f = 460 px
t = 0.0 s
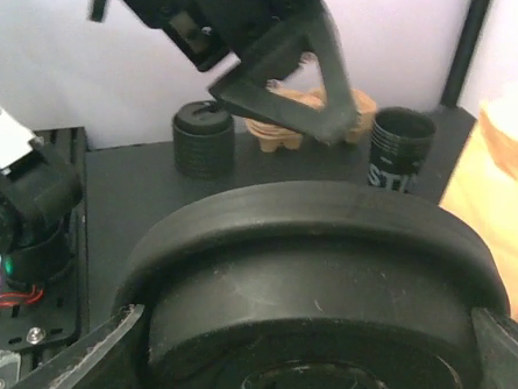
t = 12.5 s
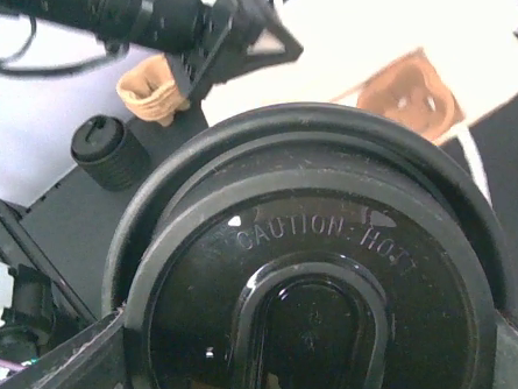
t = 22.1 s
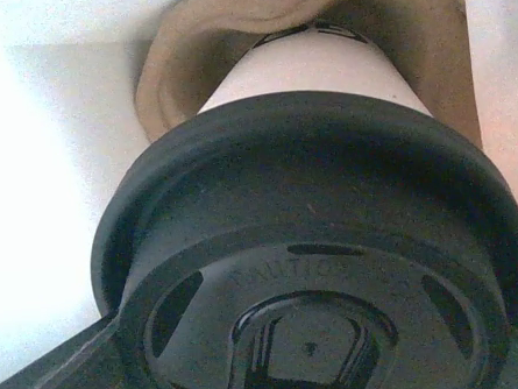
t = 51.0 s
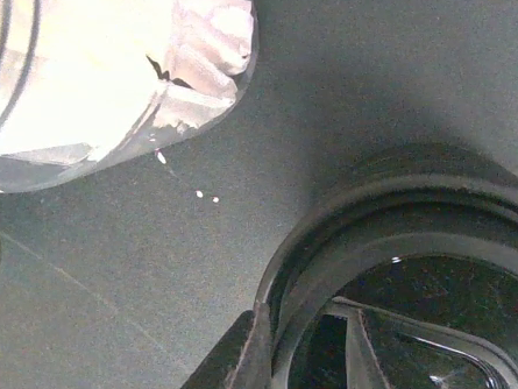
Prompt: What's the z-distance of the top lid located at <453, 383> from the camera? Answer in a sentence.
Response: The image puts the top lid located at <453, 383> at a depth of 103 millimetres.

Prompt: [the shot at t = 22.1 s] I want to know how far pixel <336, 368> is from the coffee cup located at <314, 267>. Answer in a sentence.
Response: The distance separating pixel <336, 368> and the coffee cup located at <314, 267> is roughly 26 millimetres.

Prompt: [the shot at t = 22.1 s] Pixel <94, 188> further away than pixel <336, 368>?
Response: yep

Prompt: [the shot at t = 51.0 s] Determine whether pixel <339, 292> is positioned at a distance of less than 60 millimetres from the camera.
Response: nope

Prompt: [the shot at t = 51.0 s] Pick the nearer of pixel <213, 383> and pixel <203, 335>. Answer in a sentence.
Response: Of pixel <213, 383> and pixel <203, 335>, the camera is closer to pixel <213, 383>.

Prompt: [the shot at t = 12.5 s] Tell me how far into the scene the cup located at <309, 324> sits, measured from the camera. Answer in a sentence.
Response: In camera coordinates, the cup located at <309, 324> has a depth of 88 millimetres.

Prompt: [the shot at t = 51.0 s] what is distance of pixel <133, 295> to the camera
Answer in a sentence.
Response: The estimated depth of pixel <133, 295> from the camera is 203 millimetres.

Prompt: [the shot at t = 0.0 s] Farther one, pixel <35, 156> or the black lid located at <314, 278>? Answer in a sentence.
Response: Depth comparison of pixel <35, 156> and the black lid located at <314, 278>: the farther is pixel <35, 156>.

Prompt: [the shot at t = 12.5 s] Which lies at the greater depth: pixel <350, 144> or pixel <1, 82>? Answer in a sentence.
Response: Depth comparison of pixel <350, 144> and pixel <1, 82>: the farther is pixel <1, 82>.

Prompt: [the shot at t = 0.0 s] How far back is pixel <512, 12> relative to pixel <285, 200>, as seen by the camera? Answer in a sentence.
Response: Compared with pixel <285, 200>, pixel <512, 12> is farther from the lens by 694 millimetres.

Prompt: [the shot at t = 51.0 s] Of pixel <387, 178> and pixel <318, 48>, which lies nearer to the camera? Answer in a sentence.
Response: Checking pixel <387, 178> against pixel <318, 48>, the one with less depth is pixel <387, 178>.

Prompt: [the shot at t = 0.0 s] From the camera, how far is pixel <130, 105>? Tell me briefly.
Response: The distance between the lens and pixel <130, 105> is 777 millimetres.

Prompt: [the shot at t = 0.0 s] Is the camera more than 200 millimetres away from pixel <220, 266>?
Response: nope

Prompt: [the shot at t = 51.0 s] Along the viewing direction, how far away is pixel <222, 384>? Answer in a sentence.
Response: Seen from the camera, pixel <222, 384> lies at a depth of 64 millimetres.

